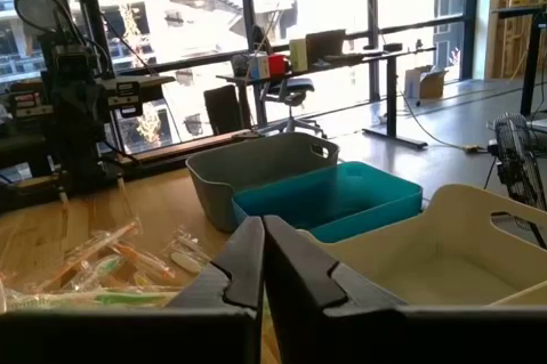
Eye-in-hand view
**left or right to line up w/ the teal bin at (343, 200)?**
For the teal bin at (343, 200), it's right.

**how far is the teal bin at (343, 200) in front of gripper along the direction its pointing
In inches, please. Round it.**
Looks like 14 inches.

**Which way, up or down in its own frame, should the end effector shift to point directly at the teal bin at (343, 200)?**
Move the gripper down.

